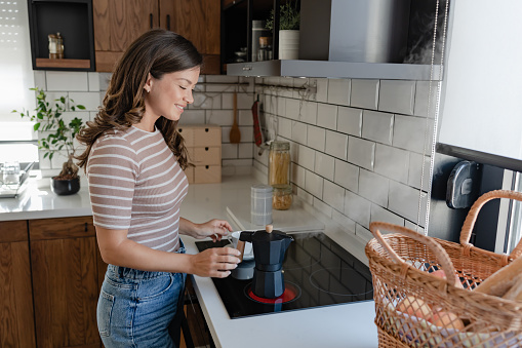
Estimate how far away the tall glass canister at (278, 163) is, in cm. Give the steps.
Endpoints: (280, 140), (278, 185)
True size ≈ 23.1 cm
Apparent size = √((280 - 278)² + (185 - 140)²) = 45 px
Focal length ≈ 480 px
Depth = focal length × true size / apparent size = 480 × 23.1 / 45 = 246.4 cm
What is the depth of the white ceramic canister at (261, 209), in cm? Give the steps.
Endpoints: (262, 183), (262, 229)
True size ≈ 19.6 cm
Apparent size = 229 - 183 = 46 px
Depth = focal length × true size / apparent size = 480 × 19.6 / 46 = 204.5 cm
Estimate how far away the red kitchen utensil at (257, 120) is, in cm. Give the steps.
Endpoints: (254, 101), (259, 146)
True size ≈ 29.4 cm
Apparent size = √((259 - 254)² + (146 - 101)²) = 45 px
Depth = focal length × true size / apparent size = 480 × 29.4 / 45 = 313.6 cm
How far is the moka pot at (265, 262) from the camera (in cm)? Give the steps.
Endpoints: (269, 225), (269, 299)
True size ≈ 21.5 cm
Apparent size = 299 - 225 = 74 px
Depth = focal length × true size / apparent size = 480 × 21.5 / 74 = 139.5 cm
